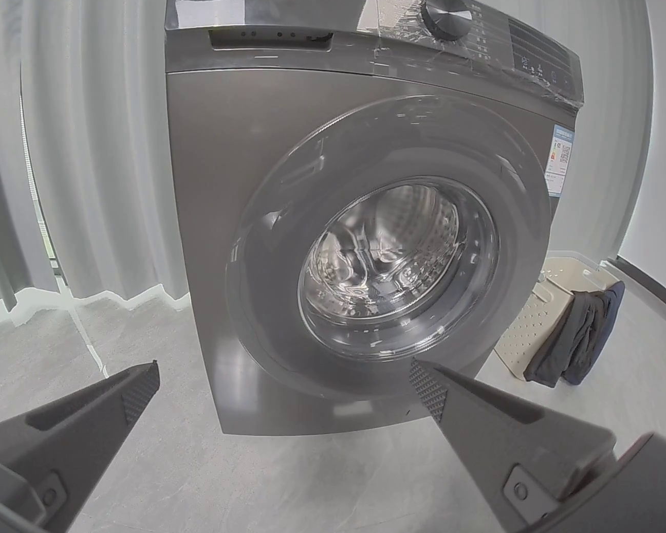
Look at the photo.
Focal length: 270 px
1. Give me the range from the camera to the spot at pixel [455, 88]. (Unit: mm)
I'd say 258 mm.
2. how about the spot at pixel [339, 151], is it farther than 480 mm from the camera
No.
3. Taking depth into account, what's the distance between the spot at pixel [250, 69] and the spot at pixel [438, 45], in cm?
Looks like 20.1 cm.
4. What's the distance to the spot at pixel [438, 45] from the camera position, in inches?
Roughly 8.8 in.
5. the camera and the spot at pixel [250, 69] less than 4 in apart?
No.
